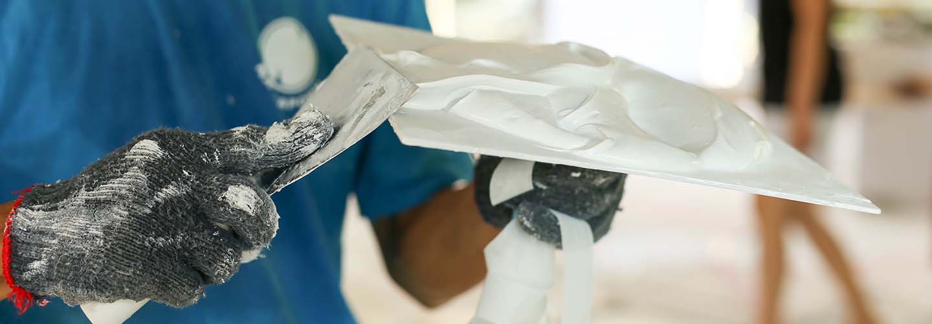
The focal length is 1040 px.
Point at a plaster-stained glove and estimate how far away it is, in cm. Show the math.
Location: (554, 195)
Edges: (476, 197), (621, 199)
Size in the image = √((621 - 476)² + (199 - 197)²) = 145 px
True size ≈ 10.0 cm
Depth = focal length · true size / size in the image = 1040 · 10.0 / 145 = 71.7 cm
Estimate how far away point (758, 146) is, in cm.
69.4
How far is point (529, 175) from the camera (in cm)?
71.4
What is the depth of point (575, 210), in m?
0.72
